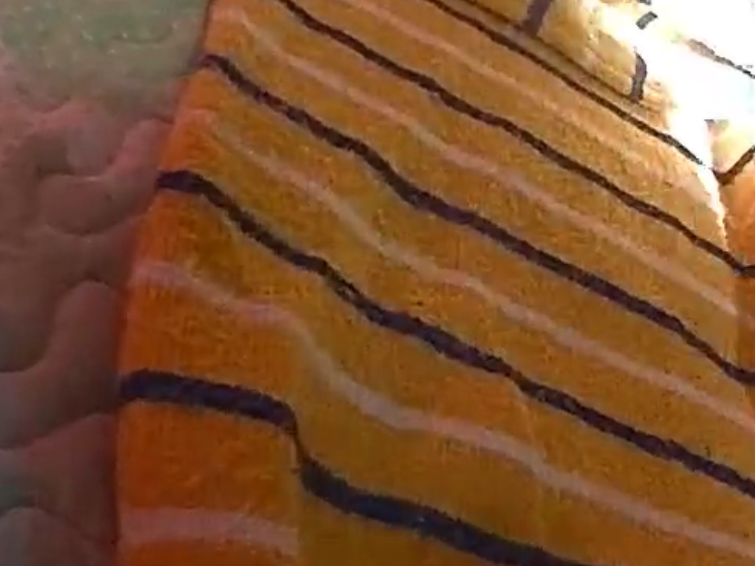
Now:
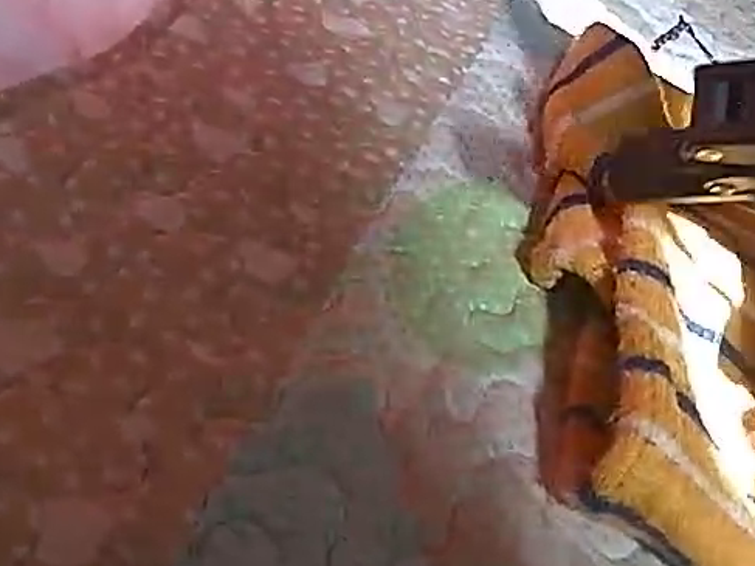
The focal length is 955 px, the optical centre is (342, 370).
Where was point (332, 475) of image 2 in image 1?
out of view
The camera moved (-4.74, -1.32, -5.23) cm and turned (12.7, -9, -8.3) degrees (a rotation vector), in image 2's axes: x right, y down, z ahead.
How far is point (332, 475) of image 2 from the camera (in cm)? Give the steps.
Same point in image 1: out of view, so can't triangulate
Estimated depth ≈ 19.3 cm
